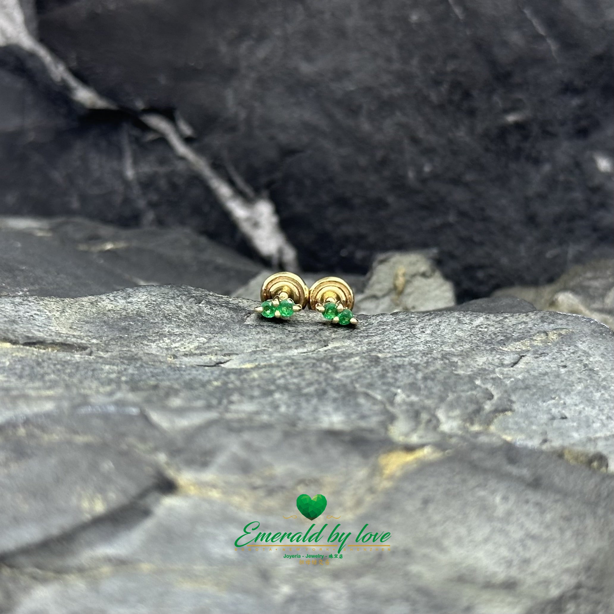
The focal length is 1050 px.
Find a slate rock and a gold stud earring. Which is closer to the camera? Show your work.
Slate rock: at (404, 285), depth: about 16.6 cm
Gold stud earring: at (282, 295), depth: about 14.3 cm
Depths: 14.3 < 16.6
Answer: gold stud earring
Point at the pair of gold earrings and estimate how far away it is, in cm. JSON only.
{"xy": [301, 296], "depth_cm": 14.5}
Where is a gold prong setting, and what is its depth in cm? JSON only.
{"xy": [278, 307], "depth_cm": 13.6}
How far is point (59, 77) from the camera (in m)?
0.169
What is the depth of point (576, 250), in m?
0.162
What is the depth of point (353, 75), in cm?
16.4
